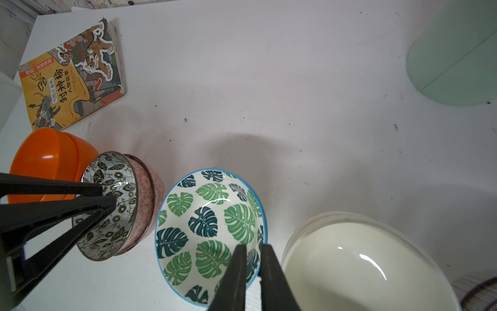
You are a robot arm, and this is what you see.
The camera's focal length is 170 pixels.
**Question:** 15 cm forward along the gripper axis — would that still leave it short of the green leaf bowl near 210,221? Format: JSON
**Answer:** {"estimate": false}

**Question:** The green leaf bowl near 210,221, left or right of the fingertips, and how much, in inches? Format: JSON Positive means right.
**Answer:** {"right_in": -2.1}

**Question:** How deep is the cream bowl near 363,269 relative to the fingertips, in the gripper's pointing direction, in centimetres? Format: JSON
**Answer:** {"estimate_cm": 4.0}

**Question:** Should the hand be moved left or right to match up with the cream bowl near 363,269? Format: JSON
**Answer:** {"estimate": "right"}

